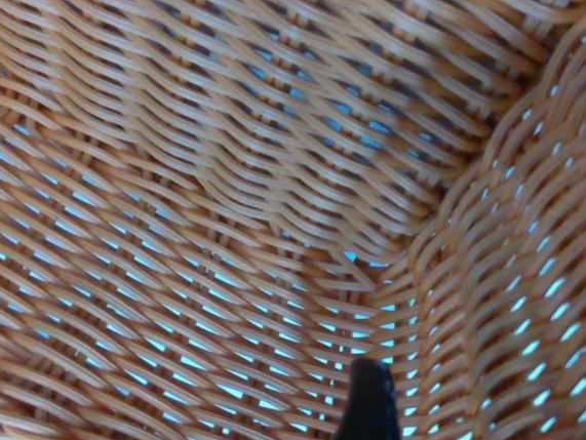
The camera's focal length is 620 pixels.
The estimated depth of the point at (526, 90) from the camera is 159 mm.
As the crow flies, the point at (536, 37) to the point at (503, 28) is 8 mm.
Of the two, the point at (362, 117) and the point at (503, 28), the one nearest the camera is the point at (503, 28).
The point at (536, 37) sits 149 mm from the camera.
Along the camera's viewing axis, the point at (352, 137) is 181 mm out.
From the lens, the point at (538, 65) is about 155 mm away.
